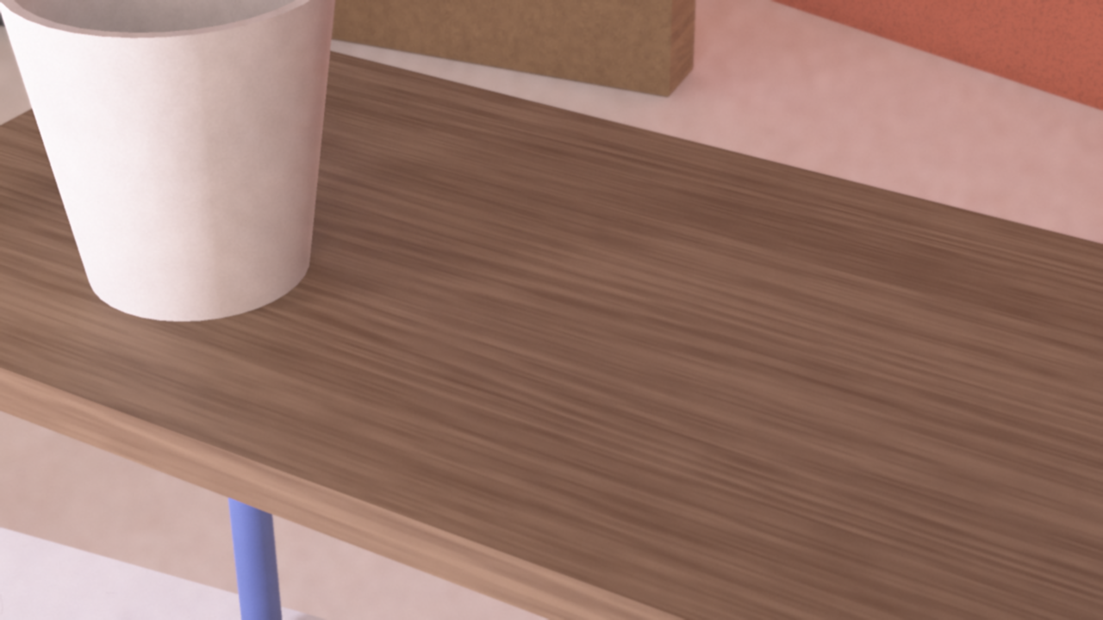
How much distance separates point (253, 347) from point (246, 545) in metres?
0.292

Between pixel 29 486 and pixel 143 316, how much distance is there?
1.571m

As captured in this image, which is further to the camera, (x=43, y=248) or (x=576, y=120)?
(x=576, y=120)

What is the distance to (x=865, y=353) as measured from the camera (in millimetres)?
481

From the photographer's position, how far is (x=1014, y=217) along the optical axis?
2476 millimetres

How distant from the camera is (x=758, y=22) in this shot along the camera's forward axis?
3.003m

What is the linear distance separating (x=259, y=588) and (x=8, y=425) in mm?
1396

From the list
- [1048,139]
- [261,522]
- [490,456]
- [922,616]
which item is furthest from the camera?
[1048,139]

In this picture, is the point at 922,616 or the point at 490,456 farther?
the point at 490,456

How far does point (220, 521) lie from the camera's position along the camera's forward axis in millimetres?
1949

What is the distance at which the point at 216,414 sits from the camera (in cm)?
45.9

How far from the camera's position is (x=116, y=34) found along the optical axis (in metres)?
0.444

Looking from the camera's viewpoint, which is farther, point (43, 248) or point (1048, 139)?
point (1048, 139)

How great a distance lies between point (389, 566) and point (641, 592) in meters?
1.506

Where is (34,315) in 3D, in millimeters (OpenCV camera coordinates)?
(-128, 1, 497)

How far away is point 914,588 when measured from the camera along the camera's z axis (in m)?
0.405

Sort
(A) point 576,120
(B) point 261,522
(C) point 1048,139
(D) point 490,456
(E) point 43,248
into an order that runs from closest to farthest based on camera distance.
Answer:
(D) point 490,456 < (E) point 43,248 < (A) point 576,120 < (B) point 261,522 < (C) point 1048,139

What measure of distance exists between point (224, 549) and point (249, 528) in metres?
1.180

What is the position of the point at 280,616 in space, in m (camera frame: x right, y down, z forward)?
(-0.106, 0.120, 0.787)

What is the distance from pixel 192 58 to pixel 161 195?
38 millimetres

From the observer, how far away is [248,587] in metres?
0.772

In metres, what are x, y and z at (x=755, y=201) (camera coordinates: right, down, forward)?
(0.056, -0.030, 0.548)

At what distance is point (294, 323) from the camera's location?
19.43 inches
